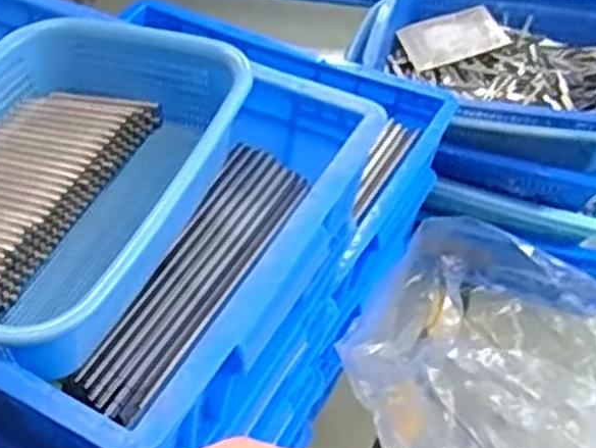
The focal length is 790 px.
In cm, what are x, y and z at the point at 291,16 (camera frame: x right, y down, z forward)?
(-3.0, -38.0, 158.8)

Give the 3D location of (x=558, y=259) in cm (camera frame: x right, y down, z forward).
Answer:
(29.4, 5.0, 105.5)

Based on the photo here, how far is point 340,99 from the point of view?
0.574 metres

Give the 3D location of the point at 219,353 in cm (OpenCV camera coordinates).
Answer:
(-4.2, 6.8, 41.4)

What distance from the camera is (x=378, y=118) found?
558 mm

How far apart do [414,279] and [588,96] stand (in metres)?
0.283

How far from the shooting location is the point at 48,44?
23.42 inches

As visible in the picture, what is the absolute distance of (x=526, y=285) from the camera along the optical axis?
3.494ft

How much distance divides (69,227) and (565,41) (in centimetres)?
76.5

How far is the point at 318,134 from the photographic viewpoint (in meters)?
0.587

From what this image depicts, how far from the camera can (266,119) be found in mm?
585

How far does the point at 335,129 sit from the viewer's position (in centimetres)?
58.0

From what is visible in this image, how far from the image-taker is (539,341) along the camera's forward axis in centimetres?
102.8

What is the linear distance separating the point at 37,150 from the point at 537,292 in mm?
702

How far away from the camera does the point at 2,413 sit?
1.520ft
